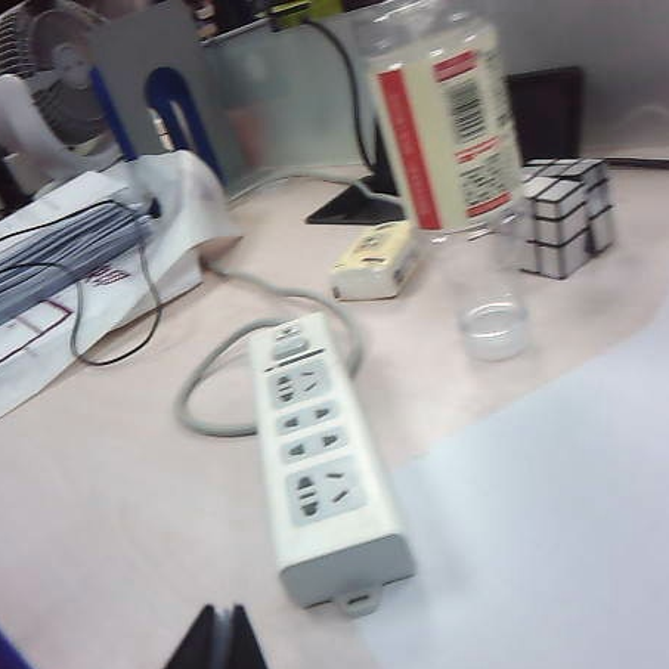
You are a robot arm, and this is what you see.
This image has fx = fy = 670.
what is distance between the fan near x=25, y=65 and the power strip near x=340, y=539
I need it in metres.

0.873 m.

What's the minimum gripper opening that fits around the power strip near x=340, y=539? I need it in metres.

0.053 m.

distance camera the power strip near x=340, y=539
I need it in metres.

0.277 m.

